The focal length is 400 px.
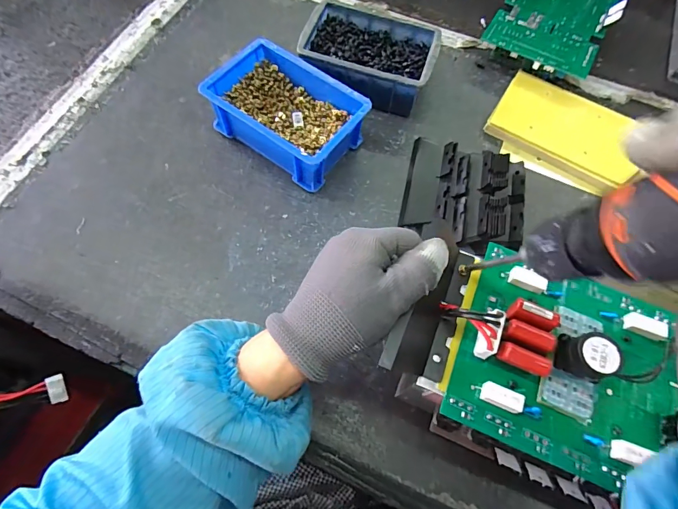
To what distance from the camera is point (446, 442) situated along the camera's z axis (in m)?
0.32

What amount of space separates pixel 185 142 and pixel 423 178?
25.9 cm

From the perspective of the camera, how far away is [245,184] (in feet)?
1.37

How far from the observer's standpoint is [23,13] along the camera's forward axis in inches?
20.13

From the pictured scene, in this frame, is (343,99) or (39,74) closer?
(343,99)

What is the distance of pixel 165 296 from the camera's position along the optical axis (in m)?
0.36

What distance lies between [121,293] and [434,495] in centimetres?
31.1

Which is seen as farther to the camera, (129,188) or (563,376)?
(129,188)

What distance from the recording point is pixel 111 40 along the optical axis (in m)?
0.50

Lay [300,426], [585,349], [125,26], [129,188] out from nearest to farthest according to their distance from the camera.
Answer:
[585,349] < [300,426] < [129,188] < [125,26]

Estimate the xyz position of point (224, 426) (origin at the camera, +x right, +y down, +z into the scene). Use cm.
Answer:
(-6.2, 9.3, 21.6)

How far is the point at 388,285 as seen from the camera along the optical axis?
237 millimetres

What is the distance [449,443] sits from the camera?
0.32 m

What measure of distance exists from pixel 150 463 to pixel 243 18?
528 millimetres

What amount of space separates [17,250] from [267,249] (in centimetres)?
22.9

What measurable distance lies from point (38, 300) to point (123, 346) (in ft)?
0.30

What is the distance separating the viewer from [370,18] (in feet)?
1.55

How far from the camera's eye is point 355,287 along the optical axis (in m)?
0.23

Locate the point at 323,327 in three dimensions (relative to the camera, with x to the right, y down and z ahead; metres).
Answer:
(-0.009, 0.043, 0.234)

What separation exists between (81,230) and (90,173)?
0.07 meters

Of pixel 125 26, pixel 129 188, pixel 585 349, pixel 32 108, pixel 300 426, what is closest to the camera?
pixel 585 349

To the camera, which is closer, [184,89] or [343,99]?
[343,99]

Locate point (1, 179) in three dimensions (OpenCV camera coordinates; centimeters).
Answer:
(-34.0, -7.6, 40.2)
